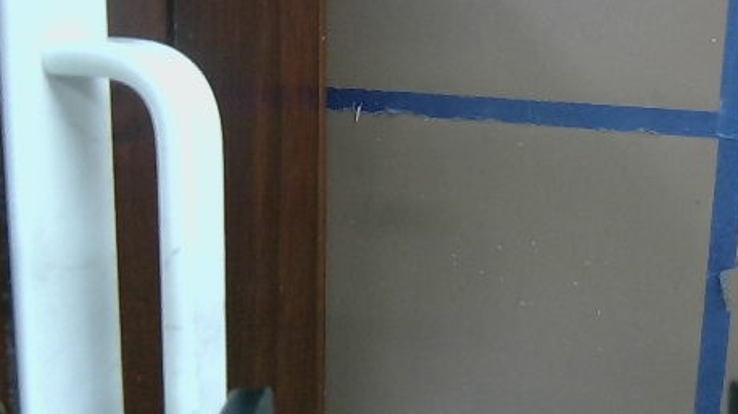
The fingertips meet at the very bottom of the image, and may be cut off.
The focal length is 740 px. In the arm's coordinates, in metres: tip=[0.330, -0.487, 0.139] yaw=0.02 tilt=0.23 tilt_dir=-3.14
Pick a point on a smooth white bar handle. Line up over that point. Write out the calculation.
Smooth white bar handle: at (58, 55)
Going straight down, the gripper lands at: (552, 242)
Offset right in the image: about -0.081 m
Offset up in the image: about 0.076 m
Image right, in the arm's axes = (cos(yaw), sin(yaw)) = (cos(0.02), sin(0.02)) = (1.000, 0.020)
Image up, in the arm's axes = (-sin(yaw), cos(yaw)) = (-0.020, 1.000)
Move = offset right * image right + offset up * image up = -0.081 * (1.000, 0.020) + 0.076 * (-0.020, 1.000) = (-0.083, 0.074) m
Goal = tip + move = (0.330, -0.487) + (-0.083, 0.074) = (0.247, -0.413) m
Distance to move = sqrt((-0.083)^2 + 0.074^2) = 0.111 m
Lined up to begin with (within 0.02 m)? 0.111 >= 0.02, so no
